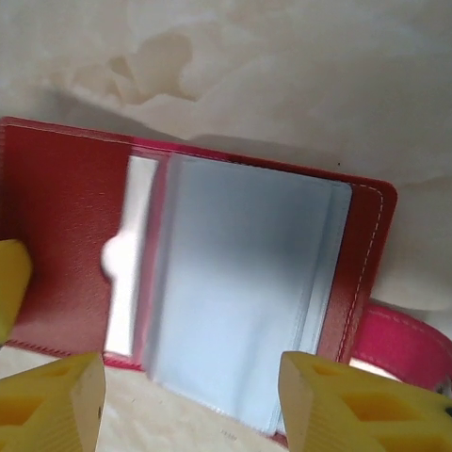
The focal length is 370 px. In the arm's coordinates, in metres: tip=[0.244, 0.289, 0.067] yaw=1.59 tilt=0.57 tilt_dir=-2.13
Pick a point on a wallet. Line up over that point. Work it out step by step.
Wallet: pixel (190, 263)
Going straight down, the gripper lands at: (252, 310)
Offset right in the image ≈ -0.024 m
Offset up in the image ≈ 0.015 m
Image right, in the arm's axes = (cos(yaw), sin(yaw)) = (cos(1.59), sin(1.59)) = (-0.019, 1.000)
Image up, in the arm's axes = (-sin(yaw), cos(yaw)) = (-1.000, -0.019)
Move = offset right · image right + offset up · image up = -0.024 · (-0.019, 1.000) + 0.015 · (-1.000, -0.019) = (-0.015, -0.024) m
Target = tip + move = (0.244, 0.289) + (-0.015, -0.024) = (0.229, 0.265) m
Distance to move = √((-0.015)² + (-0.024)²) = 0.028 m
Lined up to begin with (within 0.02 m)? 0.028 ≥ 0.02, so no
